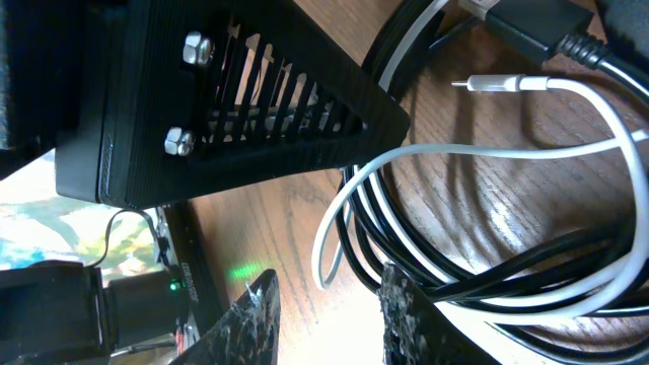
Prompt: What is the depth value of the spot at (392, 222)? [centimetres]
Response: 13.8 cm

Prompt: How far back from the lens is the spot at (492, 149)? [centimetres]
Response: 11.5 cm

Prompt: Tell me whether the spot at (201, 278) is closer to the camera than the spot at (450, 240). Answer yes or no.
Response: no

